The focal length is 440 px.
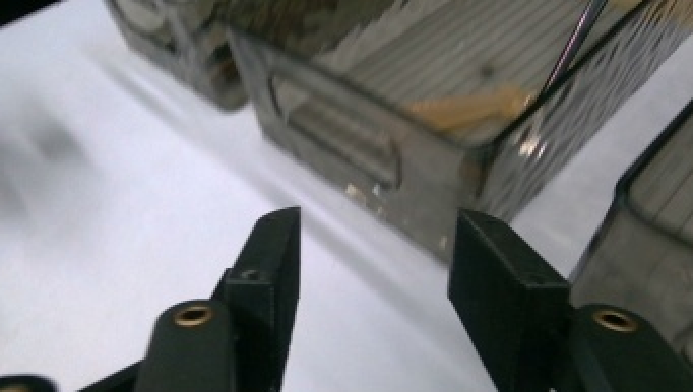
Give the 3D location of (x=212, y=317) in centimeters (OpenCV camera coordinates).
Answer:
(-2.0, 1.8, 6.5)

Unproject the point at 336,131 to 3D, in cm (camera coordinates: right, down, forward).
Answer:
(-0.5, -2.9, 19.8)

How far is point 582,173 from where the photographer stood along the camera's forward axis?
0.735 feet

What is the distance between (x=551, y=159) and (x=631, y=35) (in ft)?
0.190

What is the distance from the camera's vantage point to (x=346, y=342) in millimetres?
182

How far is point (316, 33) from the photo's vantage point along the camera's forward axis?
0.268 m

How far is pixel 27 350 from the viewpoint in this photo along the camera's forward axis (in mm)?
197

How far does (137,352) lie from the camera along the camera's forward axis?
0.622ft

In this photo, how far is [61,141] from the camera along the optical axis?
296 millimetres

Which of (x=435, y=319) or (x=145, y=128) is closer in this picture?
(x=435, y=319)

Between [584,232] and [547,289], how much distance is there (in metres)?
0.155

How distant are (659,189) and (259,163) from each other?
204mm

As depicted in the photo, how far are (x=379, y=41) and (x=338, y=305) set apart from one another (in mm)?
197

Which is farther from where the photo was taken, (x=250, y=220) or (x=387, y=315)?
(x=250, y=220)

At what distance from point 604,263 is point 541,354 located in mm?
77

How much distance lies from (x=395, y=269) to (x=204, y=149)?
0.474ft

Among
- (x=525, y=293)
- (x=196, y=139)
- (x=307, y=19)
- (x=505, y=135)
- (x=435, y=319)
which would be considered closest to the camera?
(x=525, y=293)

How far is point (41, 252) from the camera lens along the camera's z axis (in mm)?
234

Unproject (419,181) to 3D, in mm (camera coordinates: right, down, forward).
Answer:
(28, -5, 172)

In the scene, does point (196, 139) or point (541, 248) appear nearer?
point (541, 248)

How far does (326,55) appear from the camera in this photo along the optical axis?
0.924 ft

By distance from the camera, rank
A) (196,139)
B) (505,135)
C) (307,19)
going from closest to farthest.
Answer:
1. (505,135)
2. (307,19)
3. (196,139)

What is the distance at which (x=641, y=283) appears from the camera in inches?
4.99
